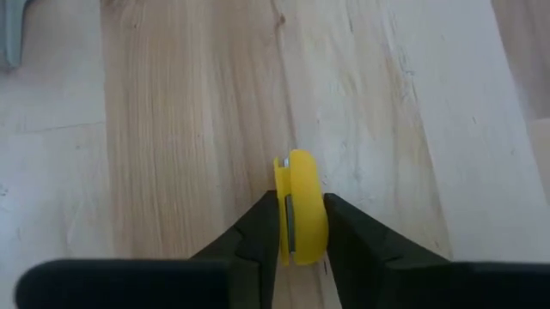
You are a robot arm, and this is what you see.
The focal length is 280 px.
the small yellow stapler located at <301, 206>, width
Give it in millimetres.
15 millimetres
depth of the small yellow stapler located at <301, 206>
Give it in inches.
3.7 inches
